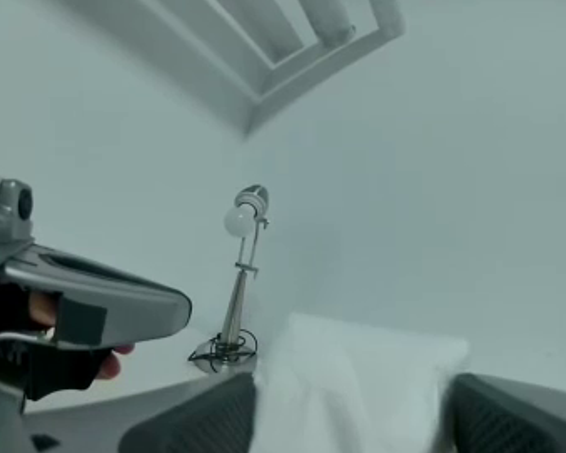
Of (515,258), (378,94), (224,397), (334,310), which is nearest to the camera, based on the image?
(224,397)

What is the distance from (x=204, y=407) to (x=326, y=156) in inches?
28.86

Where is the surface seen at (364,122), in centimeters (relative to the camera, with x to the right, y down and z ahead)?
(22.8, -31.0, 69.2)

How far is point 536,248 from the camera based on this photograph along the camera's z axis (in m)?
0.365

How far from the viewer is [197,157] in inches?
32.50

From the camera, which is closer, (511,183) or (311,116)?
(511,183)

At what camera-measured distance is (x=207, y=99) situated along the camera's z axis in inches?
32.59

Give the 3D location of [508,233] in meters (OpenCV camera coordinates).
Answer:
(0.484, 0.005, 0.410)

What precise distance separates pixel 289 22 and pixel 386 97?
1.762 ft

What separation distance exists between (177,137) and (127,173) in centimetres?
18.8

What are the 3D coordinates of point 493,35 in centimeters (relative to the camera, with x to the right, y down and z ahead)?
(62.1, -64.7, 52.9)

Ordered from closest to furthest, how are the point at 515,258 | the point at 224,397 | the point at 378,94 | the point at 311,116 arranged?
1. the point at 224,397
2. the point at 515,258
3. the point at 378,94
4. the point at 311,116

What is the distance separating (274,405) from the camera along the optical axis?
0.084 metres

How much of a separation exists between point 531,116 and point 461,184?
0.291m

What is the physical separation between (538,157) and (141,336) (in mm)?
758

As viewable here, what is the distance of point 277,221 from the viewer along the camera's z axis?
0.765 metres

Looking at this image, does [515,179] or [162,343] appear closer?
[515,179]

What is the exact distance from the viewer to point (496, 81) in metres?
0.497

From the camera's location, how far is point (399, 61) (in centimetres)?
68.8

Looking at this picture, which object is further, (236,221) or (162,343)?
(162,343)

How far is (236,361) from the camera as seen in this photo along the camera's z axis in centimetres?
54.8

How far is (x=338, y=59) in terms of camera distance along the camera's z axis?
32.78 inches

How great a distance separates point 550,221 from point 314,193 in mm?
609
